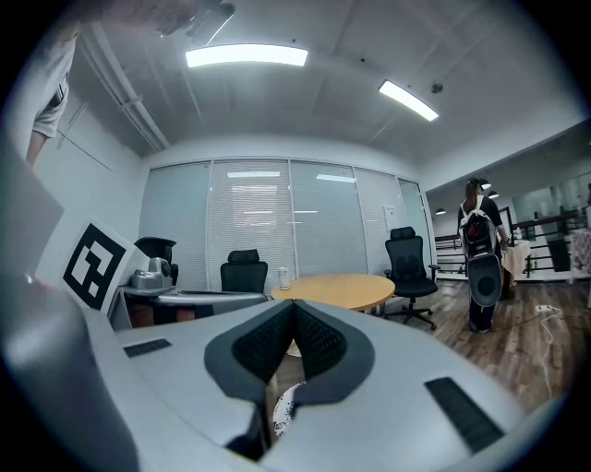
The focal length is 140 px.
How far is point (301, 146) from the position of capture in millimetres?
1956

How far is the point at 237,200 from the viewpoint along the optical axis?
1652 mm

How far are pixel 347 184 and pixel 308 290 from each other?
1.707m

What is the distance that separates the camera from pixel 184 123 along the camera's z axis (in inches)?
63.32

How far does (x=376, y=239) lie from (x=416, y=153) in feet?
9.253

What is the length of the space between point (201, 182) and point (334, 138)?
2.230m

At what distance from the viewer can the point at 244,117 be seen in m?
1.819

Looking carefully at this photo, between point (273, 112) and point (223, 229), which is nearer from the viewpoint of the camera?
point (223, 229)

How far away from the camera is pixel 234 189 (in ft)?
5.451

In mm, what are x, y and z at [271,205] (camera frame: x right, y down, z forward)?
(-319, -366, 1725)

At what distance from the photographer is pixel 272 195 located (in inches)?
68.83

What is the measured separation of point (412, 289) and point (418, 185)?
2.622 metres

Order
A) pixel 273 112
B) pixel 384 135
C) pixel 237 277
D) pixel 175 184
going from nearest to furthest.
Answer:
pixel 237 277 < pixel 175 184 < pixel 273 112 < pixel 384 135

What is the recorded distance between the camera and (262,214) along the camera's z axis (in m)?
1.688

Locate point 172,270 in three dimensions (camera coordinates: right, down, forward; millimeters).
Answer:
(-815, 242, 721)

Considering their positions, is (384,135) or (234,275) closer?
(234,275)

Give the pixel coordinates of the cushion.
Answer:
[283,407]

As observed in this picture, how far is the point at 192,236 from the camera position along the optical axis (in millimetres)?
1477
